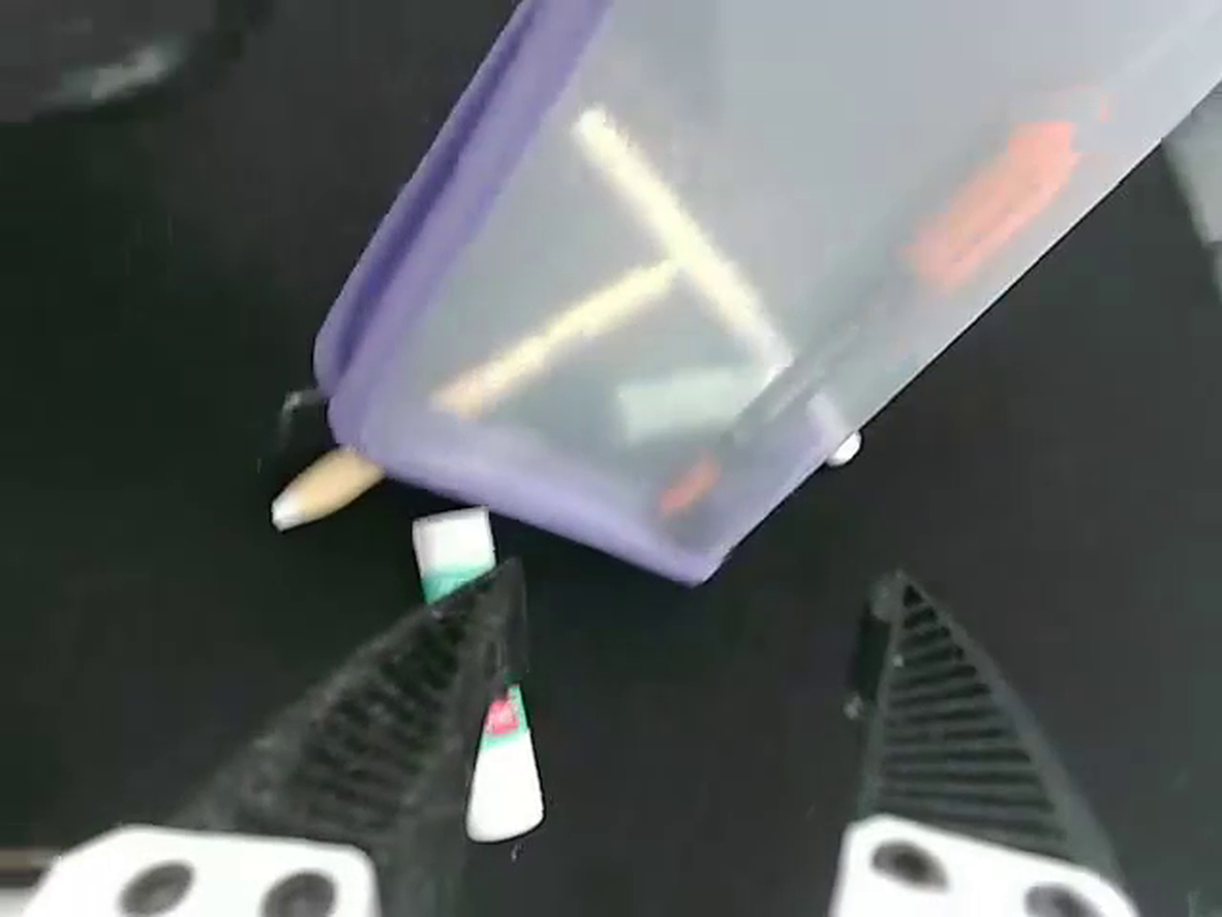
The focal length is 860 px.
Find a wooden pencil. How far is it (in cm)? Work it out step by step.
Pixel: (327, 488)
Opposite edges: (307, 468), (337, 510)
Size in the image = sqrt((337 - 307)^2 + (510 - 468)^2) = 52 px
Actual size: about 1.3 cm
Distance = focal length * actual size / size in the image = 860 * 1.3 / 52 = 21.5 cm
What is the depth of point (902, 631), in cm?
11.0
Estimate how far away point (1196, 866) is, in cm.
35.4
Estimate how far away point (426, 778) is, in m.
0.09
